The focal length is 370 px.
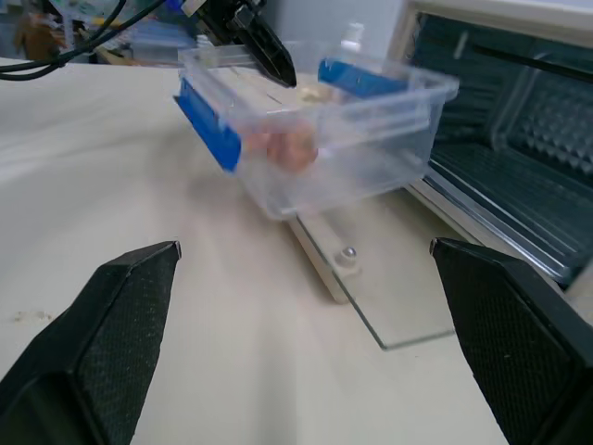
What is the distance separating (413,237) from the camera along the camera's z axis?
32.2 cm

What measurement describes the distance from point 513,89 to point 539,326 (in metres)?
0.462

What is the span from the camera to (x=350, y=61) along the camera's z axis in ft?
1.057

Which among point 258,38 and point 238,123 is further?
point 258,38

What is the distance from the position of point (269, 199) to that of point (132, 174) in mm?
184

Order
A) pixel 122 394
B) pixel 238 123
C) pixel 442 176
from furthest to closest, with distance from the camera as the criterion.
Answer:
pixel 442 176 > pixel 238 123 > pixel 122 394

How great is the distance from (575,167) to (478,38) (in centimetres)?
18.4

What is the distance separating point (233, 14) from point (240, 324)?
0.857 feet

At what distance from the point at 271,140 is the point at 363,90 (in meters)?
0.143

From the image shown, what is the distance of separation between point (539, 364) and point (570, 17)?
0.885 ft

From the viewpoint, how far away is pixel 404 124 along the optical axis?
0.748ft

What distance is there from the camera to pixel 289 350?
20.8 centimetres

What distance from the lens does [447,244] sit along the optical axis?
0.094m

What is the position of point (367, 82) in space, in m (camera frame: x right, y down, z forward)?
(0.063, -0.115, 0.305)

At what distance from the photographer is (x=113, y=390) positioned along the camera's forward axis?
0.063 m

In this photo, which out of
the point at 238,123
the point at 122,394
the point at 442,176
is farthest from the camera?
the point at 442,176

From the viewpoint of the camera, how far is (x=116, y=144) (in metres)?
0.388

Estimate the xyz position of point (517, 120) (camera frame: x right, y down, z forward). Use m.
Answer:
(0.277, -0.124, 0.447)

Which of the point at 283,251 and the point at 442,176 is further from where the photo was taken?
the point at 442,176

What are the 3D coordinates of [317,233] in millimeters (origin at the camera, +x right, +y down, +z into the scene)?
(19, 9, 273)

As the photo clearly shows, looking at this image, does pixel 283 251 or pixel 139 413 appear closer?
pixel 139 413

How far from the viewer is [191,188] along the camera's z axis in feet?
1.108

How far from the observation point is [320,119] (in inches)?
7.89
